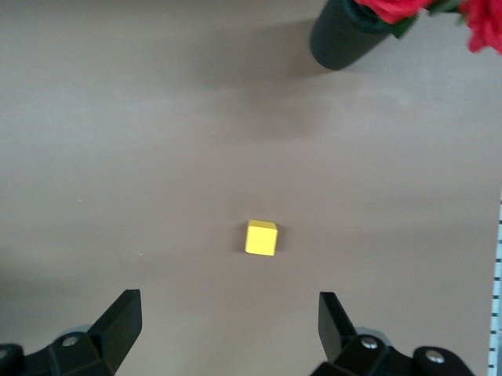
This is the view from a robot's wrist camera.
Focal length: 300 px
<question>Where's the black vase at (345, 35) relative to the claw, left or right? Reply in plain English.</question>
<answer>For alignment with the black vase at (345, 35), the direction of travel is right.</answer>
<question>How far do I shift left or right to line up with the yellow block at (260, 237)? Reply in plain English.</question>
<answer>To be in line with the yellow block at (260, 237), the fingertips should slide 0.028 m right.</answer>
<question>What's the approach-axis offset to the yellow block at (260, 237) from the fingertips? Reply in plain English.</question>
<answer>The axial distance from the jaws to the yellow block at (260, 237) is 0.366 m.</answer>
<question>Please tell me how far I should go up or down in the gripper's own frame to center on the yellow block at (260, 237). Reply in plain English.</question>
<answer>The up/down offset of the yellow block at (260, 237) from the tool axis, in the gripper's own frame, is 0.069 m down.</answer>
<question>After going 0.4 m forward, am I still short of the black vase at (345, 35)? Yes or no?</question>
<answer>no</answer>
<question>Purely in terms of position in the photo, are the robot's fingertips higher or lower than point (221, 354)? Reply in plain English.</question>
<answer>In the photo, the robot's fingertips appear higher than point (221, 354).</answer>
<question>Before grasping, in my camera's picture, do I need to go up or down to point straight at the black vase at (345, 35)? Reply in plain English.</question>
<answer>In the wrist camera image, pointing straight at the black vase at (345, 35) requires the gripper to move up.</answer>
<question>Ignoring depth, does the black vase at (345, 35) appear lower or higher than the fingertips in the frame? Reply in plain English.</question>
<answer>In the frame, the black vase at (345, 35) appears higher than the fingertips.</answer>
